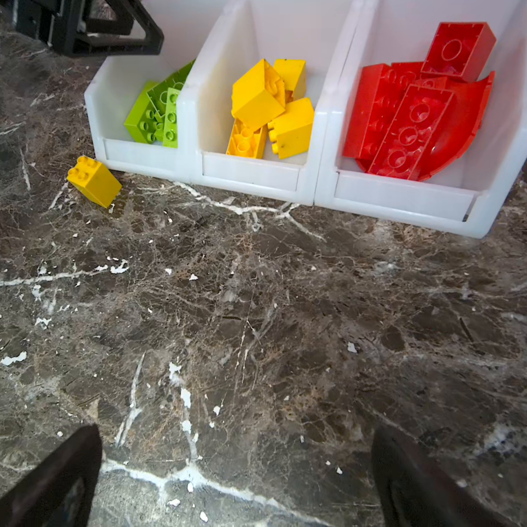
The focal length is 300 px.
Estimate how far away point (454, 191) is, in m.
0.203
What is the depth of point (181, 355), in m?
0.257
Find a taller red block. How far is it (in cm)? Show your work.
Position in the image: (463, 42)
Edges: (433, 40), (486, 61)
Size in pixels = √((486 - 433)² + (61 - 40)²) = 57 px
Physical size ≈ 4.1 cm
Distance from the camera = focal length · physical size / size in pixels = 300 · 4.1 / 57 = 21.6 cm
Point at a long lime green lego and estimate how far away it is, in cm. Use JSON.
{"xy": [142, 125], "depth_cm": 32.9}
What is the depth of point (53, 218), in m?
0.357
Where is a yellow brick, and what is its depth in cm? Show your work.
Position in the image: (92, 178)
Edges: (84, 194), (105, 166)
Size in pixels = √((105 - 84)² + (194 - 166)²) = 35 px
Physical size ≈ 3.6 cm
Distance from the camera = focal length · physical size / size in pixels = 300 · 3.6 / 35 = 30.9 cm
